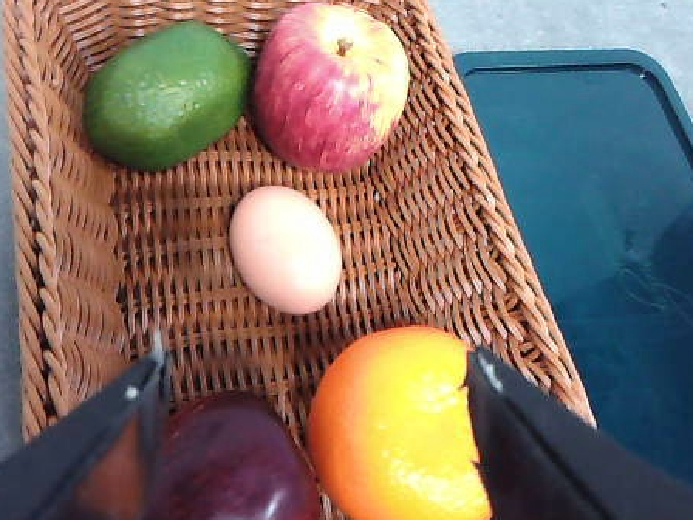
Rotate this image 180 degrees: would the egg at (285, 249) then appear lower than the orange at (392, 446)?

Yes.

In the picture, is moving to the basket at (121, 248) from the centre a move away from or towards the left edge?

Towards.

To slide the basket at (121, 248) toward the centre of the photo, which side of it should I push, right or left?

Left.

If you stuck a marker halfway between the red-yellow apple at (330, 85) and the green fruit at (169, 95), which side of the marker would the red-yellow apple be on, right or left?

Right.

